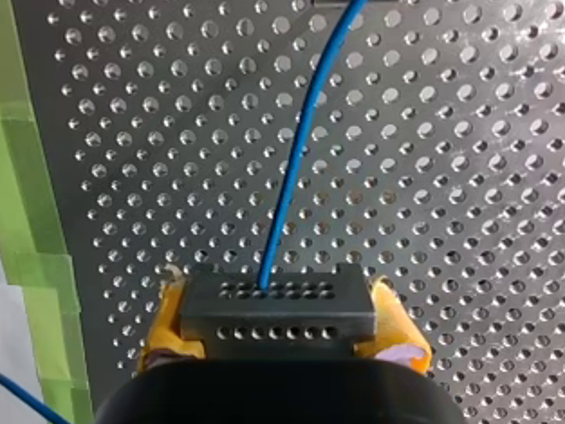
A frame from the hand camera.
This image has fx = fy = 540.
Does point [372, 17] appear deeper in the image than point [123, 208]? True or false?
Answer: False.
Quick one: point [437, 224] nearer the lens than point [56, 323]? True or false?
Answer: True.
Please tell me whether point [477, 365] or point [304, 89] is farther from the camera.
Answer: Point [477, 365].
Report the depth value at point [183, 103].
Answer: Approx. 32.4 cm.
